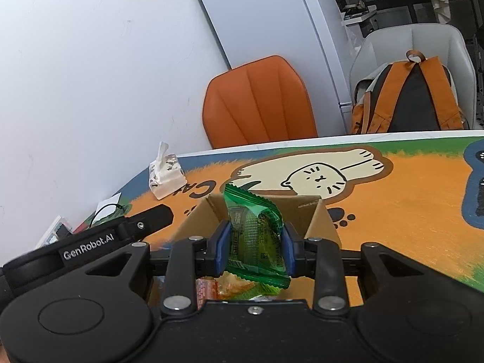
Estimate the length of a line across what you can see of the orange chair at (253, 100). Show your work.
True size ≈ 46.4 cm
Endpoints: (202, 106), (308, 95)
Size in the image = √((308 − 202)² + (106 − 95)²) = 107 px
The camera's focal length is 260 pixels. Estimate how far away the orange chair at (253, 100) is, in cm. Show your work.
Distance from the camera = focal length × true size ÷ size in the image = 260 × 46.4 ÷ 107 = 112.7 cm
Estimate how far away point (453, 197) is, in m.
0.282
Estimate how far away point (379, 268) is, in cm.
7.2
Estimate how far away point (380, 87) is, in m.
0.726
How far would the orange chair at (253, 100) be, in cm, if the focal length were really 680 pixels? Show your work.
Distance from the camera = focal length × true size ÷ size in the image = 680 × 46.4 ÷ 107 = 294.9 cm
